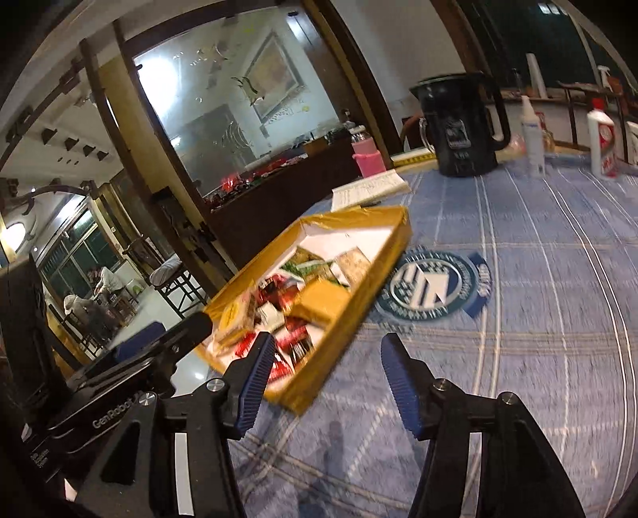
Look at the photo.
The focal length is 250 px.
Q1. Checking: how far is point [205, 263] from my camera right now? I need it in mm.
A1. 1300 mm

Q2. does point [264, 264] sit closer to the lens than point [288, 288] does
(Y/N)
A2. N

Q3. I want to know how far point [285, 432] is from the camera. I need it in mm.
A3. 185 mm

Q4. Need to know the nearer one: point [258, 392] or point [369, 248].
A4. Point [258, 392]

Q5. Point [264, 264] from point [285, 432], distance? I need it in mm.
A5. 300 mm

